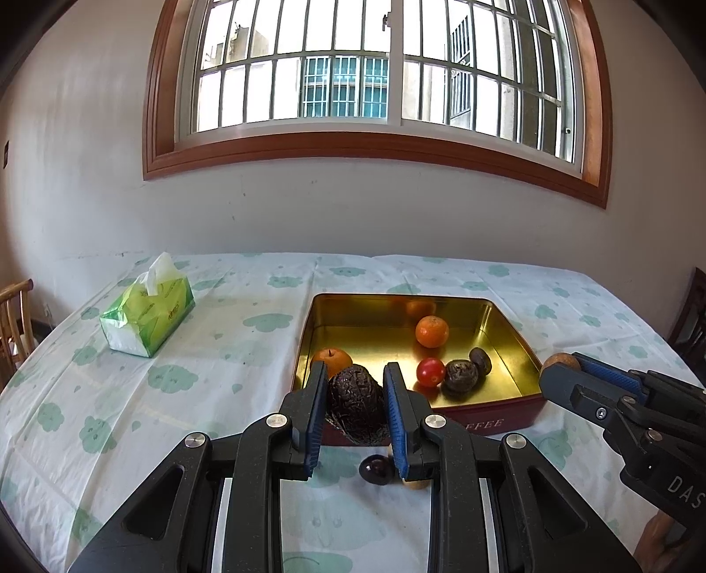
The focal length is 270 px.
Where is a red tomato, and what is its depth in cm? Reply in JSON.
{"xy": [430, 370], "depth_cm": 25.4}
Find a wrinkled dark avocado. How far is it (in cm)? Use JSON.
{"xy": [462, 373], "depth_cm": 25.1}
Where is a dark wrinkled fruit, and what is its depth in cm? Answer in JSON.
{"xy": [354, 396], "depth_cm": 10.4}
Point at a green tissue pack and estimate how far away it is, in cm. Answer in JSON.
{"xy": [150, 309], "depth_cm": 27.8}
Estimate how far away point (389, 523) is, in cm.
14.1
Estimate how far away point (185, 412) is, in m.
0.209
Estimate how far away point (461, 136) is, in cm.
64.7
